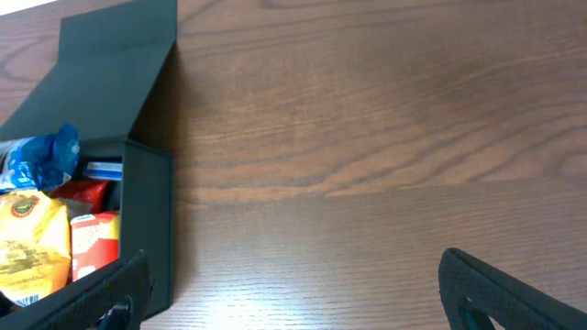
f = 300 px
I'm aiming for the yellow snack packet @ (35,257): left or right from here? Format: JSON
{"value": "left"}
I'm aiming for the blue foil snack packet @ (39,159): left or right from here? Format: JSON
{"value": "left"}
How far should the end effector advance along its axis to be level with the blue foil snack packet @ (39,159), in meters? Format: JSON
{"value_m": 0.186}
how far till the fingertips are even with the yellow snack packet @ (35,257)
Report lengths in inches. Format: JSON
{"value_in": 6.7}
